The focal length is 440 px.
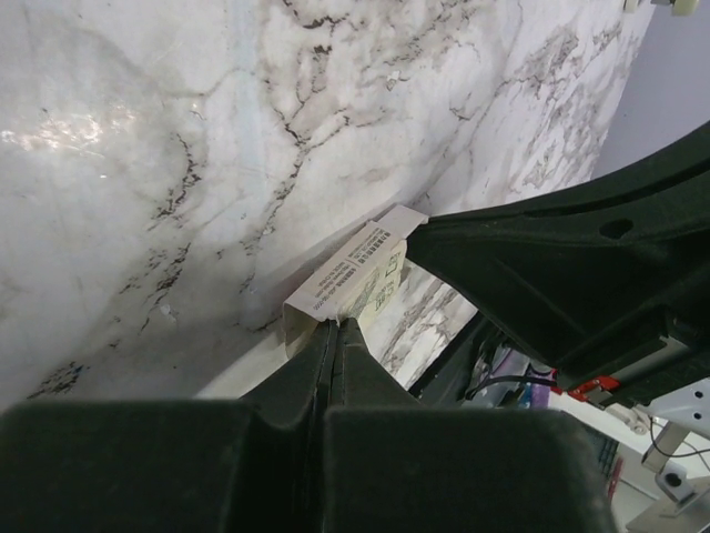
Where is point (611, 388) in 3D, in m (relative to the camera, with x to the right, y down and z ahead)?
(0.094, 0.043, 0.159)

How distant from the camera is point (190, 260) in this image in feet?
0.36

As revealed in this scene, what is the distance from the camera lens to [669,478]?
0.81 meters

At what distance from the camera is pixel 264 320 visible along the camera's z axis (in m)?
0.14

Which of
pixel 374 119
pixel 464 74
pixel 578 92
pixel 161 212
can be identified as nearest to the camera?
pixel 161 212

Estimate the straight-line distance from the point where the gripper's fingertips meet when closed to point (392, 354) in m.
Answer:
0.11

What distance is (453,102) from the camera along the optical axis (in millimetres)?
187

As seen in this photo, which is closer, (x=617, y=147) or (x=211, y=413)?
(x=211, y=413)

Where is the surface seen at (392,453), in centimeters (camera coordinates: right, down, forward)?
(0.2, 1.3, 3.1)

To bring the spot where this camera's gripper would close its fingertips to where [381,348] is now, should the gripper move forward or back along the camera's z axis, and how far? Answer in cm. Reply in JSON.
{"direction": "forward", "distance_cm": 8.6}

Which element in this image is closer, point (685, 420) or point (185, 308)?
point (185, 308)

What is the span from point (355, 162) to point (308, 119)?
30 millimetres

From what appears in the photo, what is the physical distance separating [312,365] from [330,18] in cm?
8.9

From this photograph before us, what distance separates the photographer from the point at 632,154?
1.993ft

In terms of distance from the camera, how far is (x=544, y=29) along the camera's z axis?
239mm

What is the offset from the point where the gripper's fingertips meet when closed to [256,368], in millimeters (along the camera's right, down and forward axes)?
(-29, 15, 1)

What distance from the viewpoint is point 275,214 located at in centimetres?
12.7

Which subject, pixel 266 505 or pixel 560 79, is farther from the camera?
pixel 560 79

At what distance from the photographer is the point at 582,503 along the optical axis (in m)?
0.03

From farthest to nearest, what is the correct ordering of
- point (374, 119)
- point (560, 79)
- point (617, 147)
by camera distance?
point (617, 147), point (560, 79), point (374, 119)

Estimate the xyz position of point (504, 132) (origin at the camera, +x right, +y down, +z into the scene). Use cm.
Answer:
(8.6, -8.1, 25.4)

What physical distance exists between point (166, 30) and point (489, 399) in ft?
2.03

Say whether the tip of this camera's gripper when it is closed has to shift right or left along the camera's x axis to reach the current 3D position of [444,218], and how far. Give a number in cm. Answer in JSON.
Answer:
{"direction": "right", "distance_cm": 4.1}

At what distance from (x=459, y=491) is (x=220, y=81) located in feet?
0.31

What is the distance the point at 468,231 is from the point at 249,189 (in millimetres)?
87

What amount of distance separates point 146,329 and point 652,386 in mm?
162

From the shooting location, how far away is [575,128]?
0.41 metres
